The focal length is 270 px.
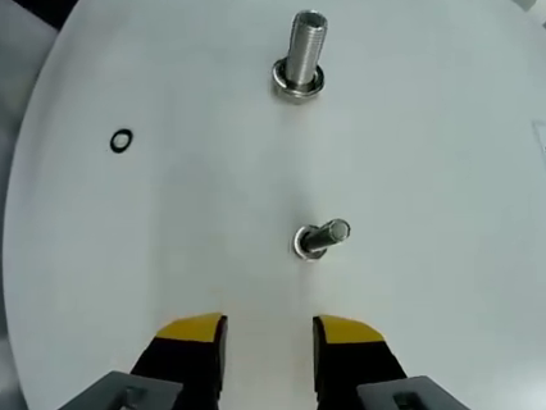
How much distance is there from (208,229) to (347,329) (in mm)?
98

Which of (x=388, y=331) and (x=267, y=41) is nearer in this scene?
(x=388, y=331)

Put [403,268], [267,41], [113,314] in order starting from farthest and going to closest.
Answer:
1. [267,41]
2. [403,268]
3. [113,314]

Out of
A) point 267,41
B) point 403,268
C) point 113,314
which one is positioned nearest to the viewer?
point 113,314

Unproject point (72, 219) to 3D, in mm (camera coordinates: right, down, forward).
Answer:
(-136, 11, 149)

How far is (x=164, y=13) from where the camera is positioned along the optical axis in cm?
20.0

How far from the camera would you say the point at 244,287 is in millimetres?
149

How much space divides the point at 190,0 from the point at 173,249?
23.9 centimetres

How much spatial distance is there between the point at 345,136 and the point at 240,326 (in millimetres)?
138

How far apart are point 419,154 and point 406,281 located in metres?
0.09

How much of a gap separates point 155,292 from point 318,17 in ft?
0.60

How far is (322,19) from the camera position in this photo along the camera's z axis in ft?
0.40

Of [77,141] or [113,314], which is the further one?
[77,141]

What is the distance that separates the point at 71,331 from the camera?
13.1 centimetres

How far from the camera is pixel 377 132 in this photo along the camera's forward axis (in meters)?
0.18

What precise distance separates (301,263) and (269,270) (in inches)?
0.75

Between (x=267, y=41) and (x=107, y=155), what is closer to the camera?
(x=107, y=155)

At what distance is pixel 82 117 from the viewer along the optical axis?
0.551 feet

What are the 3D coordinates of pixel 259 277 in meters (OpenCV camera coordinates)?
(-0.007, 0.041, 0.151)

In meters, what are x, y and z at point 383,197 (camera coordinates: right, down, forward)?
(0.073, -0.004, 0.168)

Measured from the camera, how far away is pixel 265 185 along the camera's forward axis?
0.540 feet

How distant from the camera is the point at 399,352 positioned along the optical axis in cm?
14.5

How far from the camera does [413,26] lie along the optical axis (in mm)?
223
